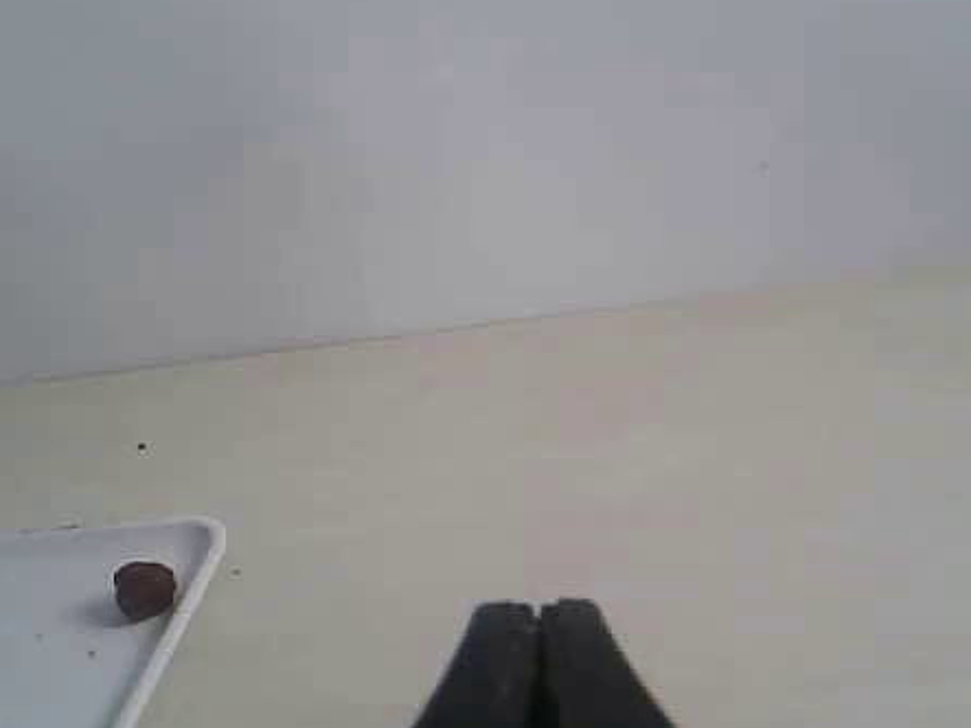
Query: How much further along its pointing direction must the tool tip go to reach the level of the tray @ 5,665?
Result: 0.285 m
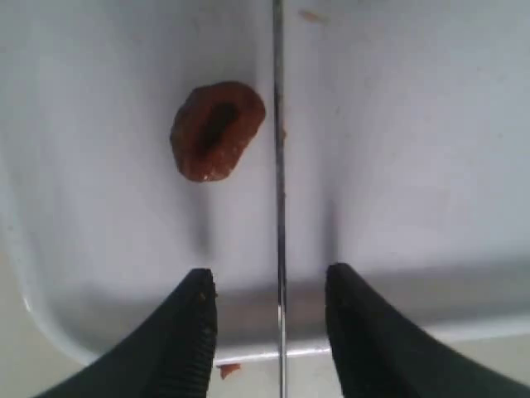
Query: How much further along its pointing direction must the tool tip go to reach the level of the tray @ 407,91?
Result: 0.016 m
